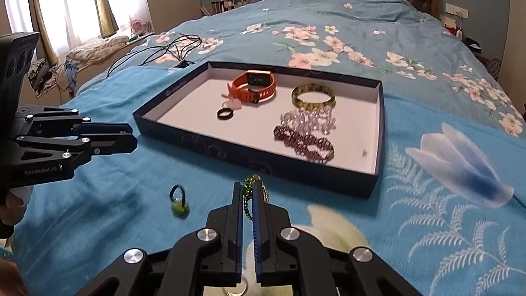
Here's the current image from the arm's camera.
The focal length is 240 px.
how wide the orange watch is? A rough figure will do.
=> 0.07 meters
